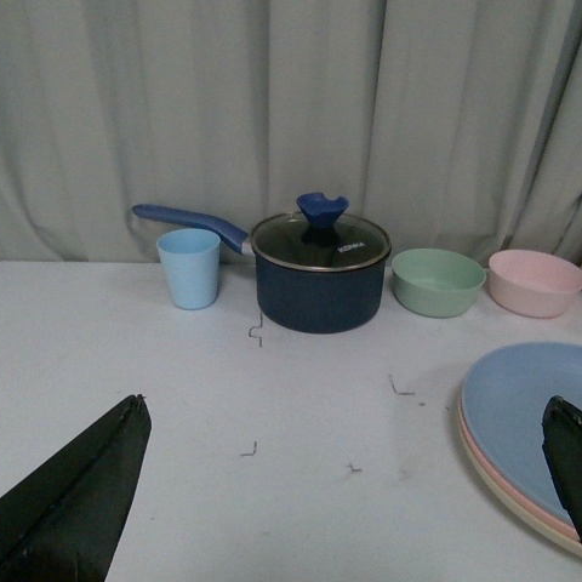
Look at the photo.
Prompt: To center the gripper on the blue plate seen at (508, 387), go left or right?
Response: right

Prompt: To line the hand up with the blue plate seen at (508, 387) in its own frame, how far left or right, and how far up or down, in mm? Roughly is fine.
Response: 203 mm right / 241 mm down

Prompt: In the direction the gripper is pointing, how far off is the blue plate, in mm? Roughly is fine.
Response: 286 mm

